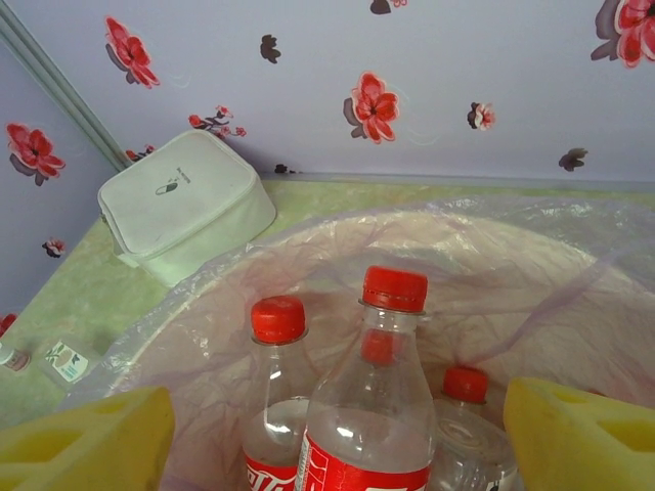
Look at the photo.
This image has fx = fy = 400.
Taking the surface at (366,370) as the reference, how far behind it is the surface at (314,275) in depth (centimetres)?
4.6 cm.
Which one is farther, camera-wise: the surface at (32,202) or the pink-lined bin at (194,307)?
The surface at (32,202).
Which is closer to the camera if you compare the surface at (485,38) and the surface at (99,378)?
The surface at (99,378).
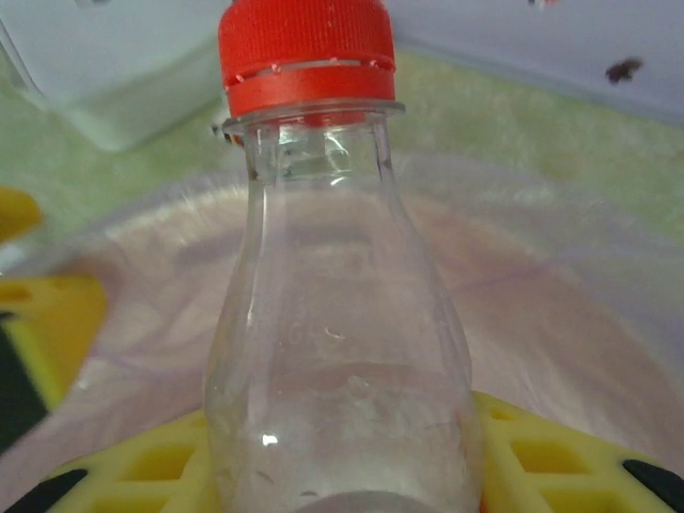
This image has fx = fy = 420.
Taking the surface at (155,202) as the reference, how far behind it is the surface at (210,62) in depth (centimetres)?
31.5 cm.
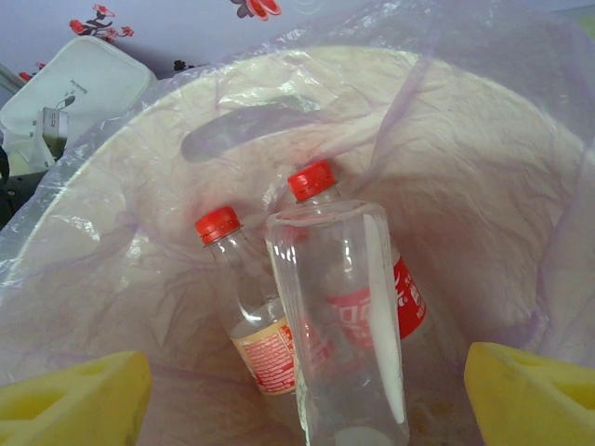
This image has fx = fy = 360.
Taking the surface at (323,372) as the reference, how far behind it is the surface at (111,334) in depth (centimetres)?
4.2 cm.
